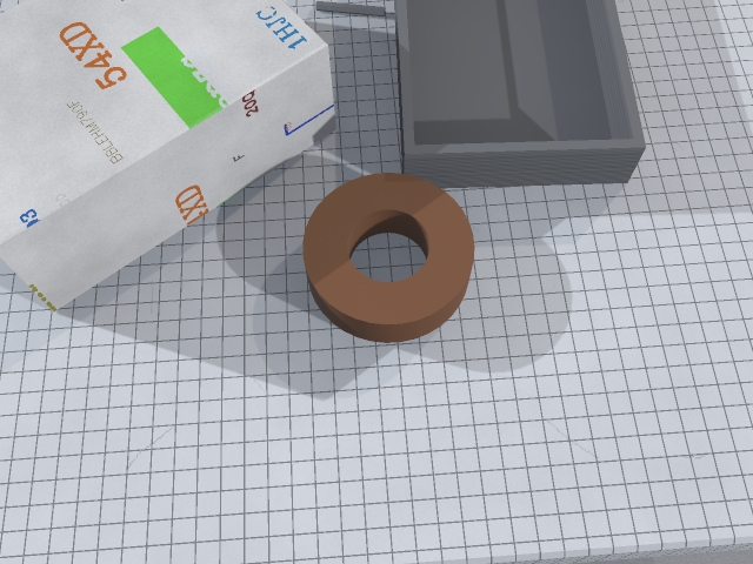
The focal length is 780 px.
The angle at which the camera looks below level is 65°.
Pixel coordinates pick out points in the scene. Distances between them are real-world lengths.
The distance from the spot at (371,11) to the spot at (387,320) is 16.9 cm.
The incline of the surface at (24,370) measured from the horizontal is 0°.
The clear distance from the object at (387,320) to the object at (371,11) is 10.1 cm.
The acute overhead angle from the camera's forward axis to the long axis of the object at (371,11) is 81°.
